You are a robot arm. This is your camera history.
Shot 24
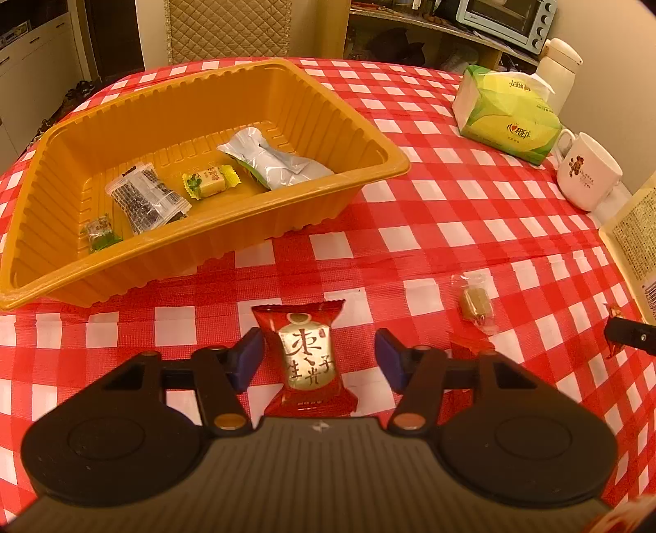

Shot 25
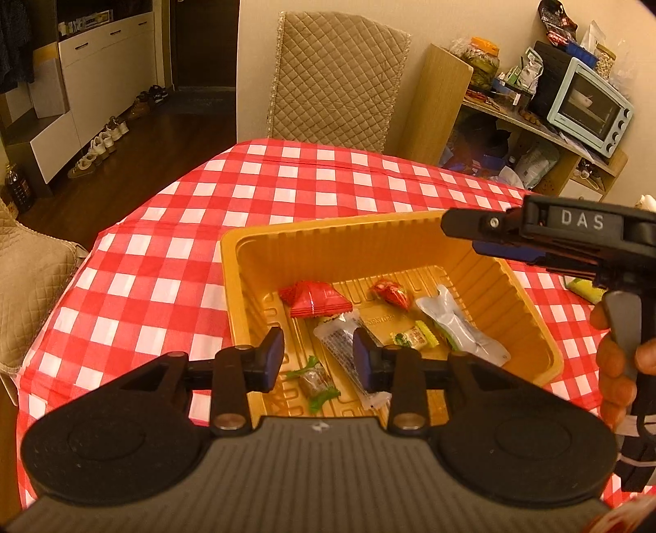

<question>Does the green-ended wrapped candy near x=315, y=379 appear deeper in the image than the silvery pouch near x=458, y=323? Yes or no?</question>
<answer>no</answer>
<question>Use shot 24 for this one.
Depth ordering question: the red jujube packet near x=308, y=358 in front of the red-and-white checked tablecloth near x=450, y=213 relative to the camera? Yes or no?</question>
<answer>yes</answer>
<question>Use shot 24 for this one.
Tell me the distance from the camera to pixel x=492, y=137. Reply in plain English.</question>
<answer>The image puts pixel x=492, y=137 at a depth of 325 mm.</answer>
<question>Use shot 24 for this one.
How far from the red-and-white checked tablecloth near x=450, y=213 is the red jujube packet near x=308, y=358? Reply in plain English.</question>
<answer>The distance of the red jujube packet near x=308, y=358 from the red-and-white checked tablecloth near x=450, y=213 is about 191 mm.</answer>
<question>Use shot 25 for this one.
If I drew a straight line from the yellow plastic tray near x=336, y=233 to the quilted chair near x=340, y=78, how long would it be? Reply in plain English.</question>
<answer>A straight line from the yellow plastic tray near x=336, y=233 to the quilted chair near x=340, y=78 would be 828 mm long.</answer>
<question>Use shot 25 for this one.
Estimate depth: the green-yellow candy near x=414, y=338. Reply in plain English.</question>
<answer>The distance from the camera to the green-yellow candy near x=414, y=338 is 268 mm.</answer>
